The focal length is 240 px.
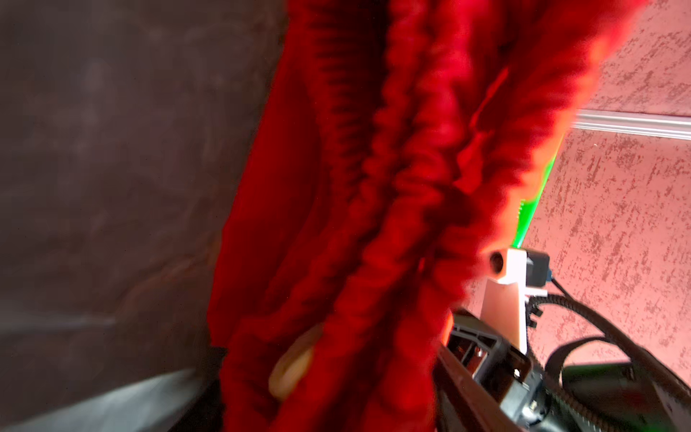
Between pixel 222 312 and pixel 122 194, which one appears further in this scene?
pixel 222 312

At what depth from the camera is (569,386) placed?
0.687 ft

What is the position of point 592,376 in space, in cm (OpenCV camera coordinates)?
(21.0, 12.7, 20.4)

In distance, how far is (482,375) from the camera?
193 mm

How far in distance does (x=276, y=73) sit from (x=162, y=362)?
0.271ft

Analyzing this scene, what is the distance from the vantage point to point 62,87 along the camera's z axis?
0.131ft

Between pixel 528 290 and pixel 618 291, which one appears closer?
pixel 528 290

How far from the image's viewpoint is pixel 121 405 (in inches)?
2.44

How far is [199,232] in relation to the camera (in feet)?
0.21

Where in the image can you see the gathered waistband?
[393,188]

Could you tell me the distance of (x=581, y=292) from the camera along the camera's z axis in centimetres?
59.8

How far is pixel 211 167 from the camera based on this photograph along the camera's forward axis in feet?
0.21

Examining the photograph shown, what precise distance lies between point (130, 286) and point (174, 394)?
1.57 inches

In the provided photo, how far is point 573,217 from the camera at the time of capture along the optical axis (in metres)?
0.62

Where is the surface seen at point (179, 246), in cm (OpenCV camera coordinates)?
(-4.2, 0.8, 6.2)

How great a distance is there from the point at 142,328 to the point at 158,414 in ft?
0.10

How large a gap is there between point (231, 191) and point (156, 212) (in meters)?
0.02

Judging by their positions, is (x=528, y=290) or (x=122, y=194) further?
(x=528, y=290)
